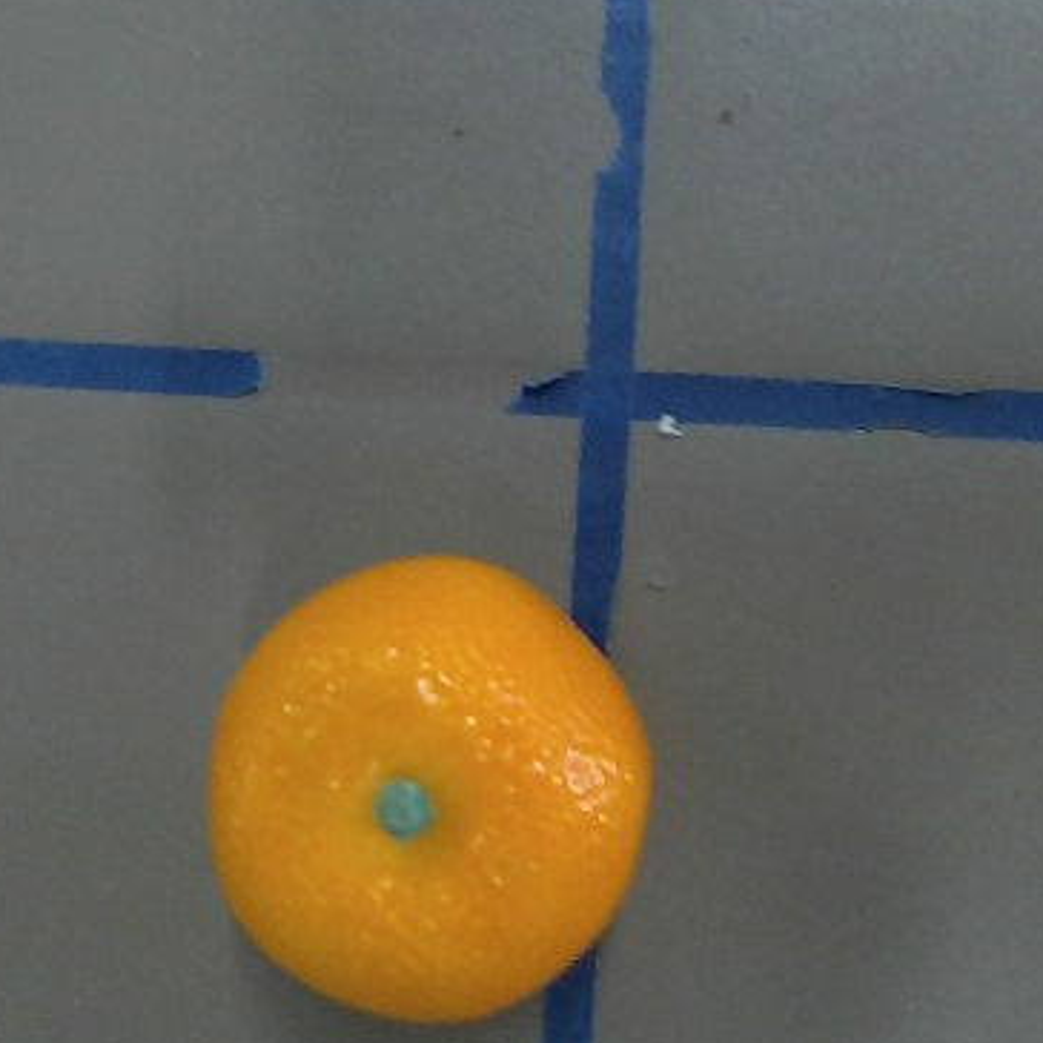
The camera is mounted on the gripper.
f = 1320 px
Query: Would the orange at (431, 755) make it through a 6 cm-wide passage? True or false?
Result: False.
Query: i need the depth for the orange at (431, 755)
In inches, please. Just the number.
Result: 8.3
